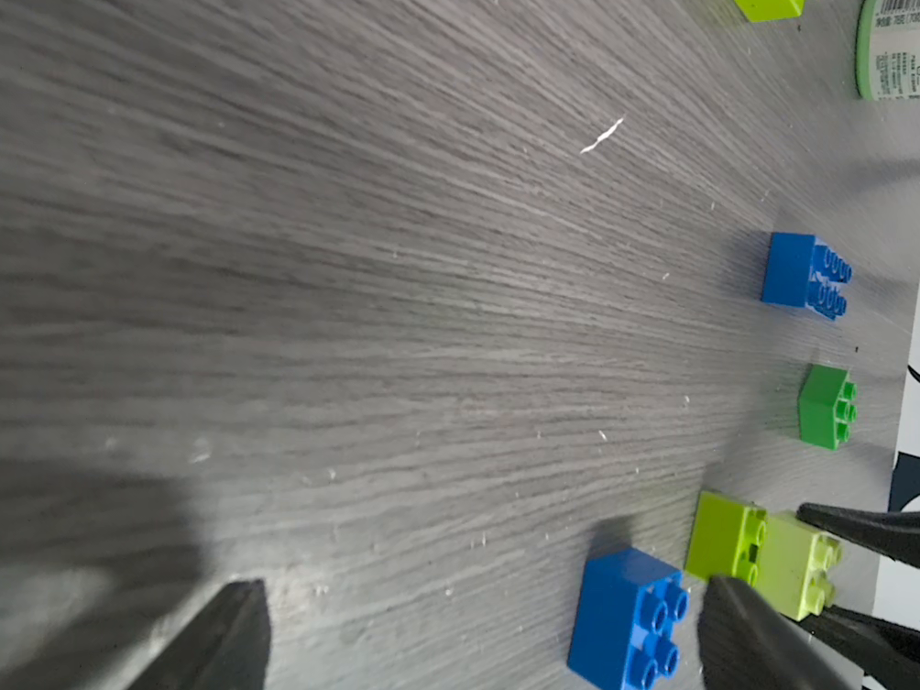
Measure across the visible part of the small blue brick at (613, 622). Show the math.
Actual span ≈ 2.9 cm
Endpoints: (577, 615), (672, 634)
Span in the image = √((672 - 577)² + (634 - 615)²) = 97 px
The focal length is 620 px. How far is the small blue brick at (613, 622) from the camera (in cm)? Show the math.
Depth = focal length × actual span / span in the image = 620 × 2.9 / 97 = 18.5 cm
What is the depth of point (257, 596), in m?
0.091
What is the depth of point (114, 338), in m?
0.087
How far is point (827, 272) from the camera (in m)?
0.295
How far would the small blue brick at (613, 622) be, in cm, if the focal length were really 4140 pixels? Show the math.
Depth = focal length × actual span / span in the image = 4140 × 2.9 / 97 = 123.8 cm
